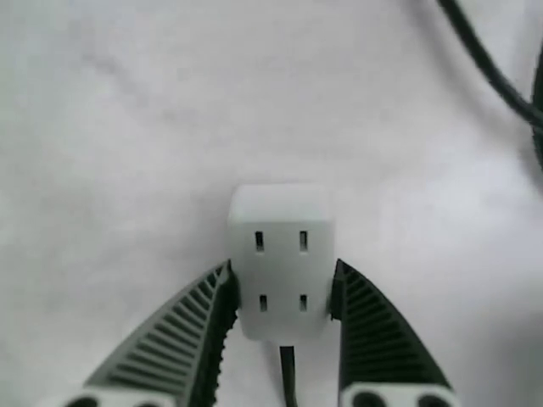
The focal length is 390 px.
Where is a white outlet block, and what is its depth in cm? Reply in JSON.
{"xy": [281, 222], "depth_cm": 9.9}
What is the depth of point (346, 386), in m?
0.077
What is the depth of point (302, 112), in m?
0.092
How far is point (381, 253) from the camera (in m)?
0.119
